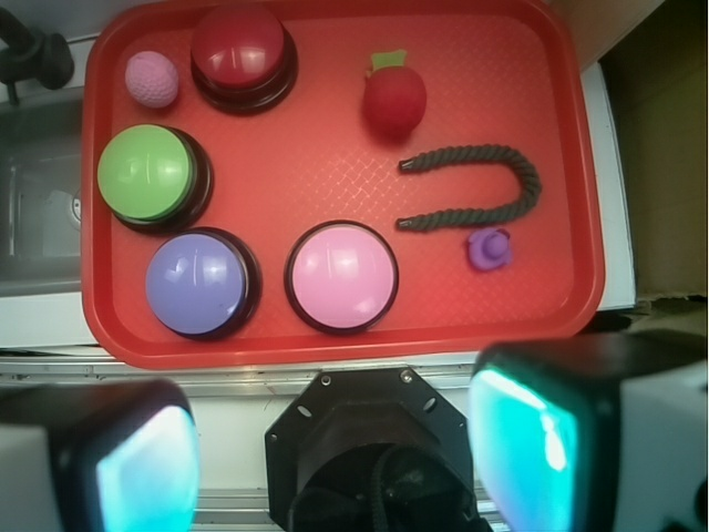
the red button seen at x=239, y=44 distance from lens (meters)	0.263
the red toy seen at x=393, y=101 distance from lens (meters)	0.262
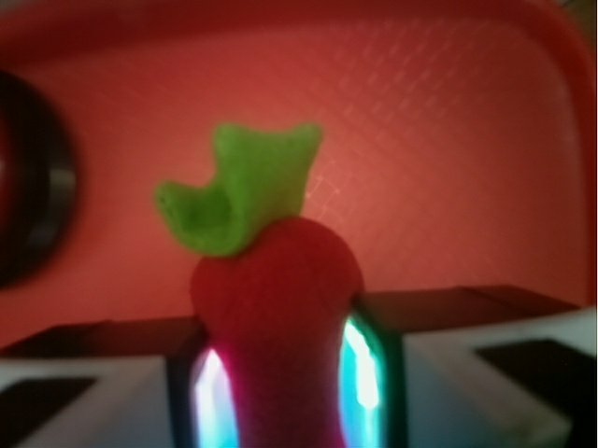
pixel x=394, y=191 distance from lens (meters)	0.121
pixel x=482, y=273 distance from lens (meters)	0.125
